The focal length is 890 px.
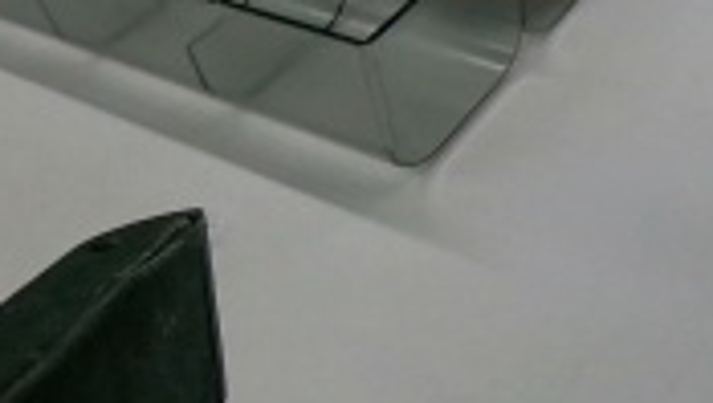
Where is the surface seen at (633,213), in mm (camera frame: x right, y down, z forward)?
(63, 3, 193)

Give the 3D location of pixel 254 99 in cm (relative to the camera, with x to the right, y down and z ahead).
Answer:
(-2.5, -2.6, 23.7)

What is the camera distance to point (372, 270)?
19.9 centimetres

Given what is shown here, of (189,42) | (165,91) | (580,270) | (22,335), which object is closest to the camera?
(22,335)

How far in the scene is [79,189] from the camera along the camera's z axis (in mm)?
241

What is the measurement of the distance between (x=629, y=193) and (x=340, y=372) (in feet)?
0.251

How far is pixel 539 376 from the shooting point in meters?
0.171

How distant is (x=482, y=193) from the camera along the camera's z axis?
209mm

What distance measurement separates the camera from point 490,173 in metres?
0.213

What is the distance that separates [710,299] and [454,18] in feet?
0.283

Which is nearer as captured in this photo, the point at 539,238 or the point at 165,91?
the point at 539,238

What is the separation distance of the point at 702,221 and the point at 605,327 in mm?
36

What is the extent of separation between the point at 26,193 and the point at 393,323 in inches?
4.28

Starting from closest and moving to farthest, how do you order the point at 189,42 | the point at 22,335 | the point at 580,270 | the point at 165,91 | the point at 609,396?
the point at 22,335
the point at 609,396
the point at 580,270
the point at 189,42
the point at 165,91

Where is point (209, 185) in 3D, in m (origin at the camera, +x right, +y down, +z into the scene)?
(-0.035, -0.004, 0.232)

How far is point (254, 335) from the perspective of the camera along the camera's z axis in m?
0.194

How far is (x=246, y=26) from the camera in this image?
0.209 m

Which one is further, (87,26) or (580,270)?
(87,26)

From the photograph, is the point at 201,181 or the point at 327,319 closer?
the point at 327,319

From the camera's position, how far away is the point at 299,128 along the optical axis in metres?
0.234

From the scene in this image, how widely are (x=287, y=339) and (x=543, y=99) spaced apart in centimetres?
9.1

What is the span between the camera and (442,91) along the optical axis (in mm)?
214

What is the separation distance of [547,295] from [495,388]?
0.024 meters
